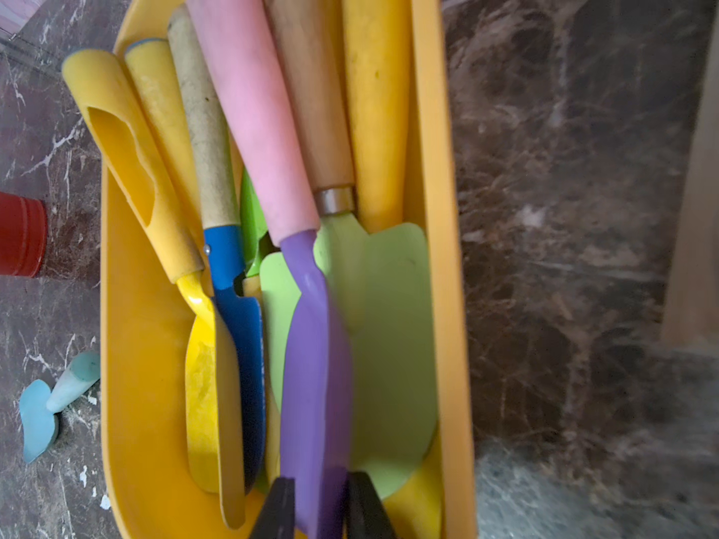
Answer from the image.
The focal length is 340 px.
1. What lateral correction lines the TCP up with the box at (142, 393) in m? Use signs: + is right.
-0.088
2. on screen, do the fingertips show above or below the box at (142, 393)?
below
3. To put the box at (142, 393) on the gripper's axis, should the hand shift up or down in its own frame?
down
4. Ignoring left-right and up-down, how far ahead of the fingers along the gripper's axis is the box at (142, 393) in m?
0.071
